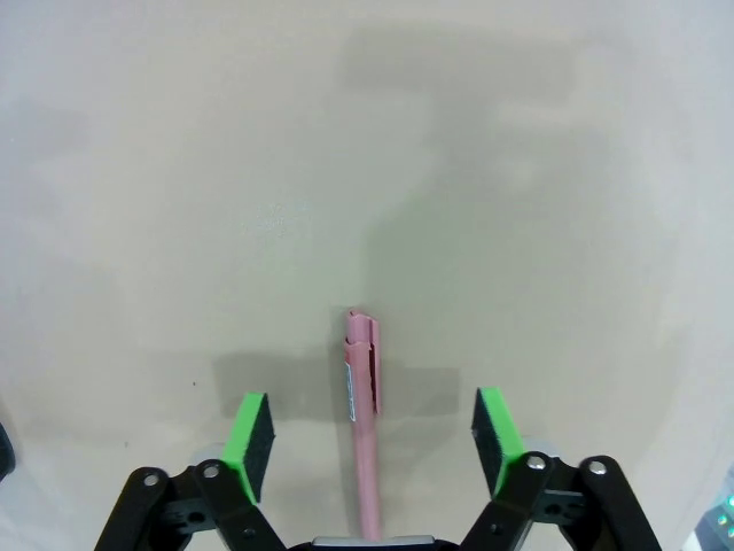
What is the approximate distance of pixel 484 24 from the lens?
0.387ft

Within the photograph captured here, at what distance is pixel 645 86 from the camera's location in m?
0.12

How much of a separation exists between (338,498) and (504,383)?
0.09 m

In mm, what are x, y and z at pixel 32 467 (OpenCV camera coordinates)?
(-208, 113, 180)

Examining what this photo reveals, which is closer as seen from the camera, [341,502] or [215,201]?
[215,201]

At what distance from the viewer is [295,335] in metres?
0.15

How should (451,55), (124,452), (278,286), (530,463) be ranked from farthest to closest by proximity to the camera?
(124,452) → (278,286) → (451,55) → (530,463)

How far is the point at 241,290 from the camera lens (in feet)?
0.48

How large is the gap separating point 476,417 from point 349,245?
7.2cm

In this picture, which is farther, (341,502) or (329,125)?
(341,502)

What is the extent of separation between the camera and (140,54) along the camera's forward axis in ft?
0.38

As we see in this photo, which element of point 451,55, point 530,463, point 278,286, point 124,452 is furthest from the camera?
point 124,452

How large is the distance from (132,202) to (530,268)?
5.85 inches

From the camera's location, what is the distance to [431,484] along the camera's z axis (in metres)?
0.18

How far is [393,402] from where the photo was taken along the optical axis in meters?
0.16

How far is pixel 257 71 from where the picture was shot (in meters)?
0.12

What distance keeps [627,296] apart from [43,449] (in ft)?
1.01

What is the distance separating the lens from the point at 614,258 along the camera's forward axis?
0.14 m

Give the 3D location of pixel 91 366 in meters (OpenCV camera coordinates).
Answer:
(-0.124, 0.037, 0.156)

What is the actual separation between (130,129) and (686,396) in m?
0.28

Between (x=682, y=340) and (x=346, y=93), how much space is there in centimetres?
18.4

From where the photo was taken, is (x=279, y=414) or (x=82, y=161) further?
(x=279, y=414)

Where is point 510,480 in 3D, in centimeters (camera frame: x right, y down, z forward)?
(3.5, 4.8, 9.1)
